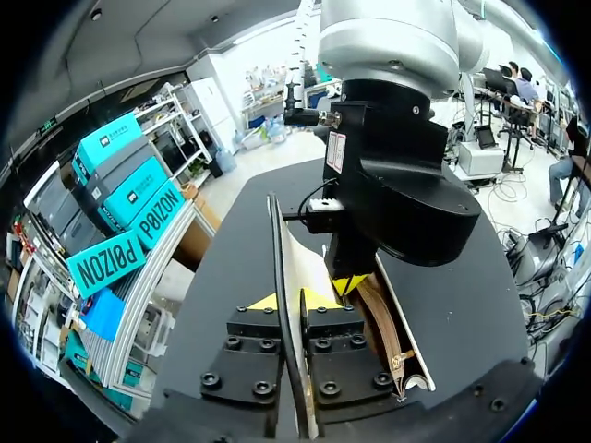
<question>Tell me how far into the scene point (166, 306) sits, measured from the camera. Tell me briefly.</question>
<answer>39.6 in.</answer>
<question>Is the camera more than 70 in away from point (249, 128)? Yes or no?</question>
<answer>Yes.</answer>
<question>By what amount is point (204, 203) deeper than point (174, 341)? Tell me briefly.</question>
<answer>Roughly 30.9 in.</answer>
